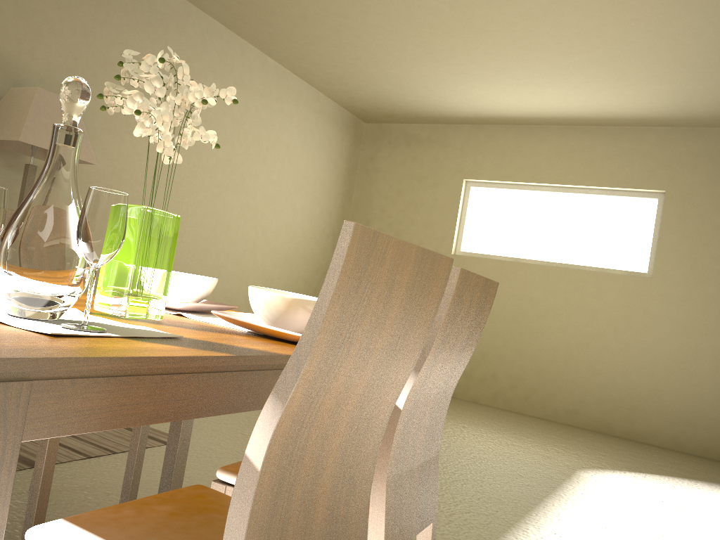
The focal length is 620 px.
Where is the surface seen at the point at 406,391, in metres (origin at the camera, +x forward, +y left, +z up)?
(1.31, -0.10, -0.26)

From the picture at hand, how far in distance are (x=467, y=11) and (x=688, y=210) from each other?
300 centimetres

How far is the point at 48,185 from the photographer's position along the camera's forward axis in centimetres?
105

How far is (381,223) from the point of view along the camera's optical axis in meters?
7.33

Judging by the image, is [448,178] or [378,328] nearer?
[378,328]

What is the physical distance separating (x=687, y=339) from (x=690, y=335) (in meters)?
0.04

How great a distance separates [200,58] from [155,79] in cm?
409

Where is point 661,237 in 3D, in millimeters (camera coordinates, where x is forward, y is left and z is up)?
(5889, -2852, 309)

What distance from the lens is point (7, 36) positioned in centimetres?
377

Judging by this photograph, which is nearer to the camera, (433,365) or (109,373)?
(109,373)

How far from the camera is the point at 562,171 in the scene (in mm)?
6399

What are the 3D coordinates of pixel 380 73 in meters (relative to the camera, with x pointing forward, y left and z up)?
(5.83, -0.19, 1.84)

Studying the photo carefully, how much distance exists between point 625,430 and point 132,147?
4.99 m

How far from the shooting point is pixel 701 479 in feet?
15.1

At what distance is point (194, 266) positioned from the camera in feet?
17.6

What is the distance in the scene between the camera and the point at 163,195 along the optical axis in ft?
16.3

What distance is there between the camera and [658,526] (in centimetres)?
322

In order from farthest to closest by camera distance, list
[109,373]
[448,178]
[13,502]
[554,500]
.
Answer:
[448,178] → [554,500] → [13,502] → [109,373]

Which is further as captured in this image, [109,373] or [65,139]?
[65,139]

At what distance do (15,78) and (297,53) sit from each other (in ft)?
8.30

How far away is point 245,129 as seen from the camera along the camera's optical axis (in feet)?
18.8

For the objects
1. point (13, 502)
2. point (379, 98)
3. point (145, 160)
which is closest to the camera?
point (13, 502)

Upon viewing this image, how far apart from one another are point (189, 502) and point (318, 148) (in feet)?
19.2
